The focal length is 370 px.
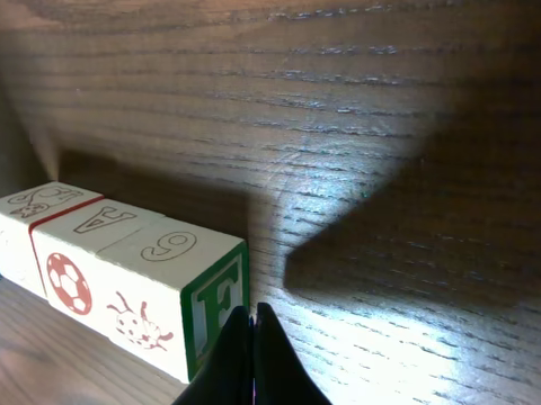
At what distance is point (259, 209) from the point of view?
0.10 meters

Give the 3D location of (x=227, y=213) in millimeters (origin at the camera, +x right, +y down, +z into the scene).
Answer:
(-13, 3, 106)

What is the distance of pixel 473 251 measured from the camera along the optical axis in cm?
7.8

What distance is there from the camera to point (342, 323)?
10.0cm

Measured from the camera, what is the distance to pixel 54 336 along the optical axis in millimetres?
196

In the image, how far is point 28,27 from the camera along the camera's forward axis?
0.12m

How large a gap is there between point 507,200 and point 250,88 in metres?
0.06

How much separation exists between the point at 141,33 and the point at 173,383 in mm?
134

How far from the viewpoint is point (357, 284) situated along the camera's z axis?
3.67 inches

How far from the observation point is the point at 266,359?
0.07 m

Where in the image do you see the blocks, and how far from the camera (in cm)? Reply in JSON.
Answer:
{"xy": [114, 271], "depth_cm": 9.2}

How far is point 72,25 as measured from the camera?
0.360 feet

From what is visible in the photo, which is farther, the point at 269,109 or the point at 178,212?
the point at 178,212

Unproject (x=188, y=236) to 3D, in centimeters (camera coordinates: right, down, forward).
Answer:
(-2.4, 1.0, 10.6)

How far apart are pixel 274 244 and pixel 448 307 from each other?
0.144 feet

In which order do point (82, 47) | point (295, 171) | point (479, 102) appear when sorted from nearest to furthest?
1. point (479, 102)
2. point (295, 171)
3. point (82, 47)

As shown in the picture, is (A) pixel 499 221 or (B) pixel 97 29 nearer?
(A) pixel 499 221

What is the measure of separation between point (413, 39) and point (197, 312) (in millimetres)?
76
